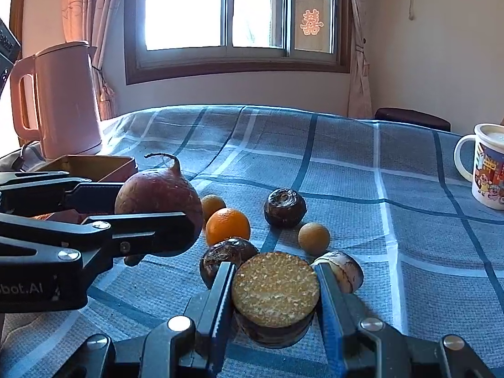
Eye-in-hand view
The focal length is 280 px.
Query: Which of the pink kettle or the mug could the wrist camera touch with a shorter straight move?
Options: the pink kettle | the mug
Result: the mug
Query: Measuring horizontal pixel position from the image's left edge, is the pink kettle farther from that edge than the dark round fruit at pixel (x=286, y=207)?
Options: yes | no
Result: no
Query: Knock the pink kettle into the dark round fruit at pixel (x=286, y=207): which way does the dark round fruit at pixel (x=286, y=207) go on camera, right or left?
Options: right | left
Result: right
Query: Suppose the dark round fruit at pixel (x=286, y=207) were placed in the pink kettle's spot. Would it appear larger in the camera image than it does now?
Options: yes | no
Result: no
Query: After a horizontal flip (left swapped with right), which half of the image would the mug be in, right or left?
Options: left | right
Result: left
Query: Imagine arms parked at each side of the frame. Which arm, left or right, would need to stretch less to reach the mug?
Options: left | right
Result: right
